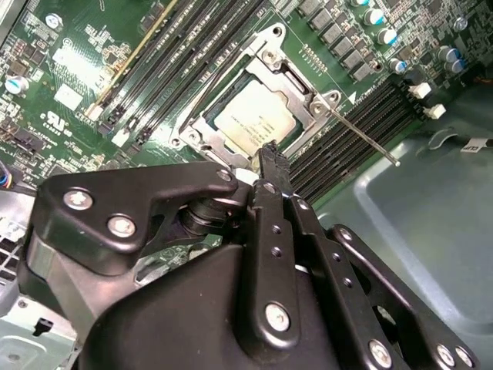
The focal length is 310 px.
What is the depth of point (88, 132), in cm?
19.9
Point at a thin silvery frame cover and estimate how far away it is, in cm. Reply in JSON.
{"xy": [297, 87], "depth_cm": 19.0}
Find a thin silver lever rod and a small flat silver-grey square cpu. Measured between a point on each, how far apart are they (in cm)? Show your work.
Thin silver lever rod: pixel (365, 138), depth ≈ 20.9 cm
Small flat silver-grey square cpu: pixel (254, 119), depth ≈ 19.5 cm
Difference in the image plane ≈ 7.7 cm
Depth difference = 20.9 - 19.5 = 1.4 cm
Straight-line distance = √(difference in the image plane² + depth difference²) = √(7.7² + 1.4²) = 7.8 cm
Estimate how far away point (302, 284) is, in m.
0.09
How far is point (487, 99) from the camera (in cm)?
18.9
